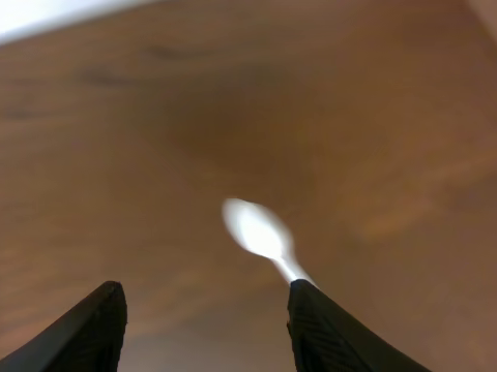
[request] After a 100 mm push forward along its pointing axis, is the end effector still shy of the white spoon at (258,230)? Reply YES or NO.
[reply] YES
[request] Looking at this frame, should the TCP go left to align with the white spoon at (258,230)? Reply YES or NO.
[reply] NO
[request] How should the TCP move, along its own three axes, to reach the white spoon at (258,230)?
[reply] 53 mm right; 102 mm down; 202 mm forward
